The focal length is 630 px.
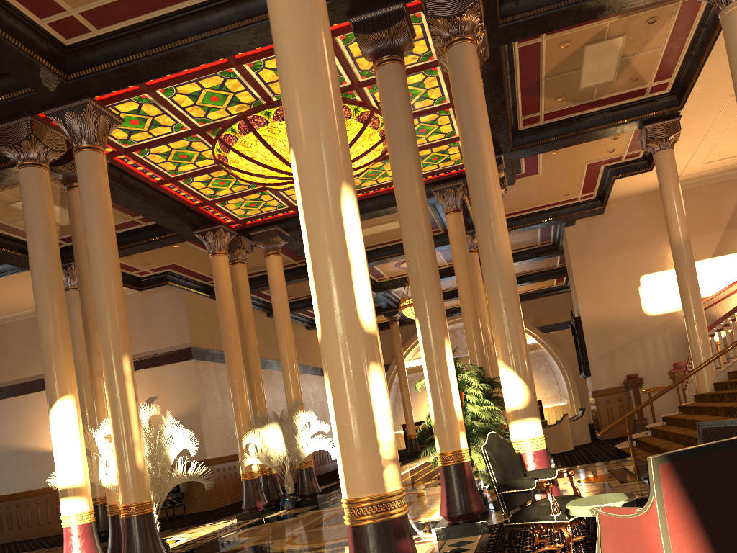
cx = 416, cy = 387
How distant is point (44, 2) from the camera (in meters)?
6.43

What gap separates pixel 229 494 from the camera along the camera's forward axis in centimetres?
1726

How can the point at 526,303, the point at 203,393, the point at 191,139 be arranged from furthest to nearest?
the point at 526,303 → the point at 203,393 → the point at 191,139

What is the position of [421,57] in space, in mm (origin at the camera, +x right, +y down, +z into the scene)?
(-14, -4500, 8517)

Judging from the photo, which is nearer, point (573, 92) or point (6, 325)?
point (573, 92)

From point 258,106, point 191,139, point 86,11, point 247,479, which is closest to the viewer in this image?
point 86,11

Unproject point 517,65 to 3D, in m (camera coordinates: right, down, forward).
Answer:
(1.38, -4.70, 9.13)

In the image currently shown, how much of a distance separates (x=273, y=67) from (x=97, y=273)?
347 centimetres

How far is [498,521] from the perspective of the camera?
23.7 feet

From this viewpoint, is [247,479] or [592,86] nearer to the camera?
[592,86]

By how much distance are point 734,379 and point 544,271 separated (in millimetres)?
13570

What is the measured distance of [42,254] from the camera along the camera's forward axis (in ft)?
25.8

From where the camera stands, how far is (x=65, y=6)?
650 cm

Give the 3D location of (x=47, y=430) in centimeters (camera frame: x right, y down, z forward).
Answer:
(-1027, 119, 1736)

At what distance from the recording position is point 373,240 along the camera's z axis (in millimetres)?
16354

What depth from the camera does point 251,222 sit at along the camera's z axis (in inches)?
531

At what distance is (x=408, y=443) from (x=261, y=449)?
13.4m

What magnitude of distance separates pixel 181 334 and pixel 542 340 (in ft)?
53.8

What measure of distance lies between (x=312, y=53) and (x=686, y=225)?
373 inches

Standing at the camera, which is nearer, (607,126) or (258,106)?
(258,106)

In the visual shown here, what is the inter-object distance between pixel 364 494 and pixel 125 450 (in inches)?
206

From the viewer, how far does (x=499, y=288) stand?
674 cm

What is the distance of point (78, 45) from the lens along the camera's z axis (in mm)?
7098
